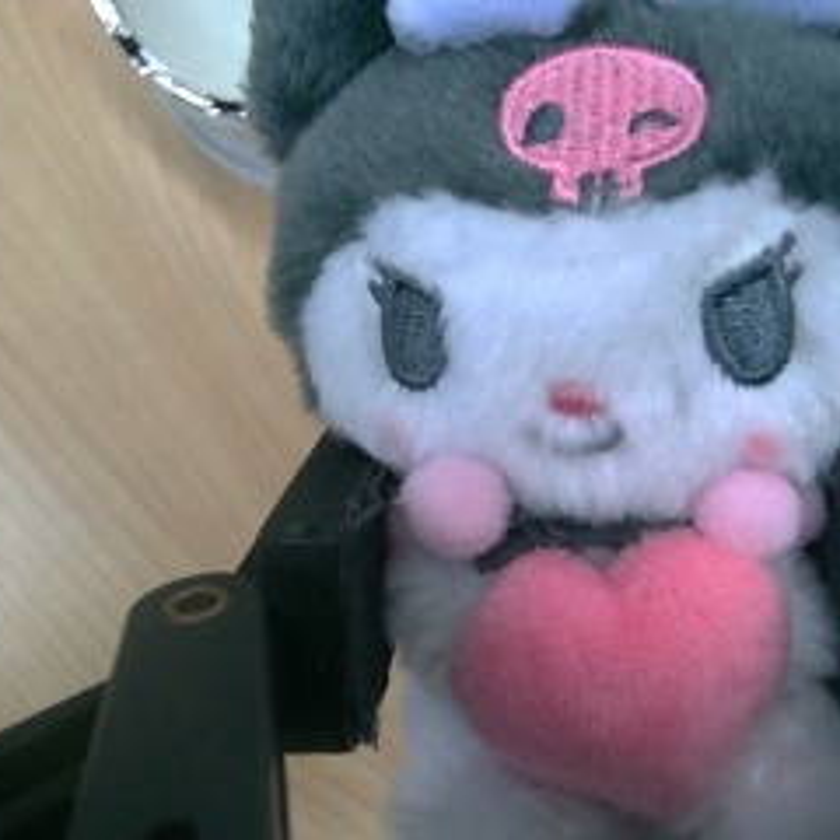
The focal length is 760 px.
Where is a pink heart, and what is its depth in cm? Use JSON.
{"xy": [621, 656], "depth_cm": 6.8}
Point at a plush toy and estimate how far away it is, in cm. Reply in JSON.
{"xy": [617, 236], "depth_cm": 6.9}
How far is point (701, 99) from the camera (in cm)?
6.7
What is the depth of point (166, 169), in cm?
31.8
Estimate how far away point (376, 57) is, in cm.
7.5
